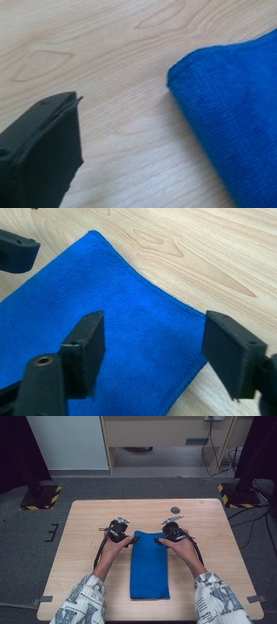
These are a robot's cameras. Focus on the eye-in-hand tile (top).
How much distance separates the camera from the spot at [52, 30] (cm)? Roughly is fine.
17 cm, roughly.
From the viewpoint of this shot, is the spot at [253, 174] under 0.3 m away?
Yep
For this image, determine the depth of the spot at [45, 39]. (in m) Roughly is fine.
About 0.17 m from the camera.
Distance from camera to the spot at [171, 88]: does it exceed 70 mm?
Yep
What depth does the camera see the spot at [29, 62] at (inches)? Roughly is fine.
Its depth is about 6 in.
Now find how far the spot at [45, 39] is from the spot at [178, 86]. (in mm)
approx 81 mm
